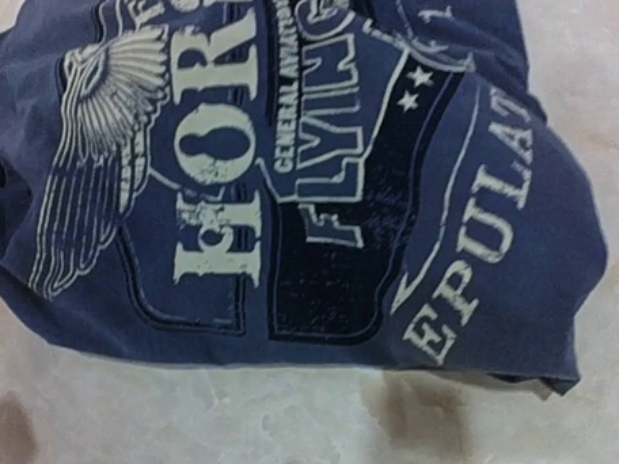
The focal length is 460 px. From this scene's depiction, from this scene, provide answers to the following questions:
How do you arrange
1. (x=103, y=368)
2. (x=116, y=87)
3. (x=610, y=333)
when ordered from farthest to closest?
(x=103, y=368), (x=116, y=87), (x=610, y=333)

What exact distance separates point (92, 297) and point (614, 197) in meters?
0.23

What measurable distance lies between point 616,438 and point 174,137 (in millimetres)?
221

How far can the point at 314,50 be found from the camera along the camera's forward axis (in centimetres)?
16.7

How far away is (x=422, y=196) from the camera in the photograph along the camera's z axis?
0.14 meters

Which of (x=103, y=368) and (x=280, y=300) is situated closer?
(x=280, y=300)

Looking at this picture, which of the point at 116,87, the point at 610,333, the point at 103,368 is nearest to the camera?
the point at 610,333

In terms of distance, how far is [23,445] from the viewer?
0.20 meters

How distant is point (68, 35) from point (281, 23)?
11.7 cm

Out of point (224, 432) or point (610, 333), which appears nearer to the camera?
point (610, 333)

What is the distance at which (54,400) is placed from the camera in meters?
0.21

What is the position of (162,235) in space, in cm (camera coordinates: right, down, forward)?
(-6.1, 0.1, 18.7)

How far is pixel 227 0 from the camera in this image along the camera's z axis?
6.73 inches

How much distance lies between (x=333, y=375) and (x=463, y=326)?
66 mm

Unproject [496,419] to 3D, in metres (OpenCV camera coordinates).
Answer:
(0.072, 0.073, 0.160)

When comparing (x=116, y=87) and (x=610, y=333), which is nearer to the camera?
(x=610, y=333)

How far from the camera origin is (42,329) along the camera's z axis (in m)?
0.18

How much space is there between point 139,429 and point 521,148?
19.7 cm

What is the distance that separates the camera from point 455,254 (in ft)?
0.45

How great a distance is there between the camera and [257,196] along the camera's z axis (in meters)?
0.18

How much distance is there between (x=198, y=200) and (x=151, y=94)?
0.162 feet

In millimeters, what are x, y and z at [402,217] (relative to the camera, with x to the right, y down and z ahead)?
(31, -5, 153)

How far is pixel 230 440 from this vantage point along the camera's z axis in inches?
7.15
